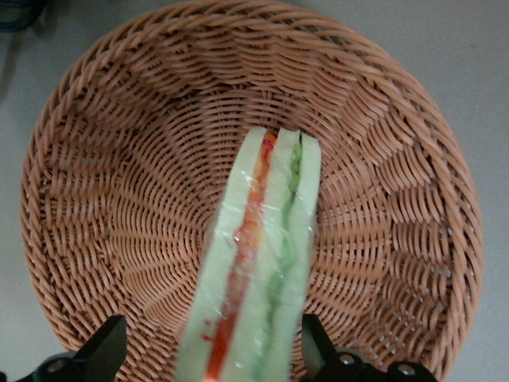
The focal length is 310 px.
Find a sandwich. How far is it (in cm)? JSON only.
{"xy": [258, 271], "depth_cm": 14.0}
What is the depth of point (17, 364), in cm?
32.3
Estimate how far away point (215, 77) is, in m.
0.204
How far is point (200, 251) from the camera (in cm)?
24.0
